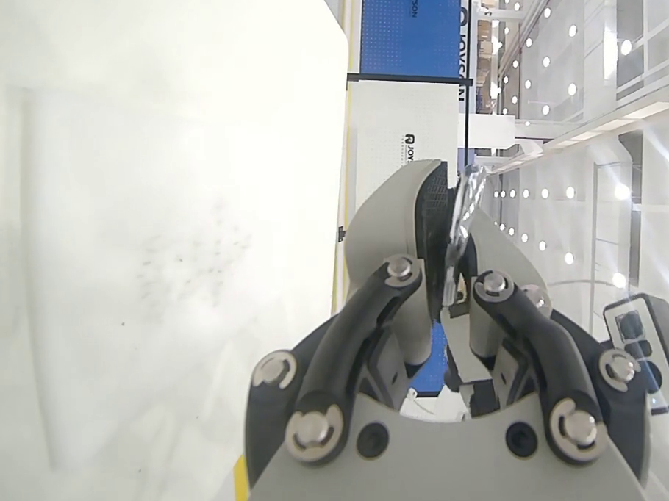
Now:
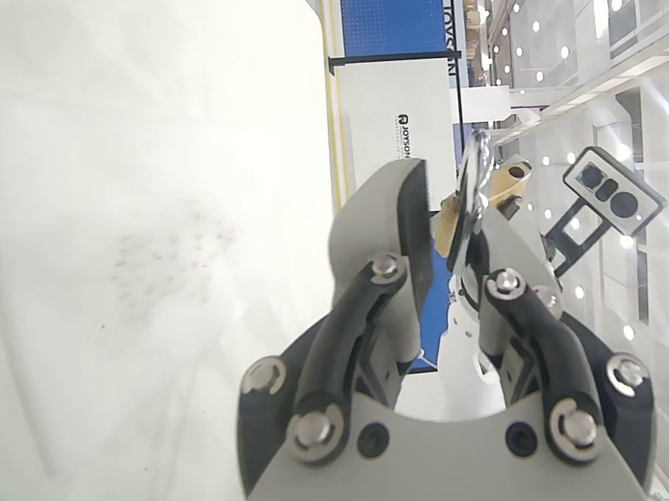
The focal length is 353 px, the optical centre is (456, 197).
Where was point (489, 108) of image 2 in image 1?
[494, 136]
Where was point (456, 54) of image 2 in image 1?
[467, 81]
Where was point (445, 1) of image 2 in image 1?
[462, 30]
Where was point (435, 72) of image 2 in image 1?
[445, 96]
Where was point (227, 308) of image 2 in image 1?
[234, 314]
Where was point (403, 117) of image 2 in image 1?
[409, 137]
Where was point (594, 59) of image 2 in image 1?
[600, 99]
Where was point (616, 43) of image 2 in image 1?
[622, 86]
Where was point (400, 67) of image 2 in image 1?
[412, 88]
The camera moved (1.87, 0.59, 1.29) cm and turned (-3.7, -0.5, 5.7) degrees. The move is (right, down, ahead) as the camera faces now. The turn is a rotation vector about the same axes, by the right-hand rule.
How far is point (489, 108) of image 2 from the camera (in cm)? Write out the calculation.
In image 1: (494, 136)
Lens distortion: small
With the camera's turn undone = (494, 136) rotated by (3.7, 0.5, -5.7) degrees = (490, 108)
Parallax in x = 490 - 489 = 1 px, too small to triangulate
Depth by eye ≈ 764.0 cm
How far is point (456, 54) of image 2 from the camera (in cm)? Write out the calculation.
In image 1: (467, 81)
Lens distortion: small
With the camera's turn undone = (467, 81) rotated by (3.7, 0.5, -5.7) degrees = (457, 54)
Parallax in x = 457 - 456 = 1 px, too small to triangulate
Depth by eye ≈ 309.0 cm
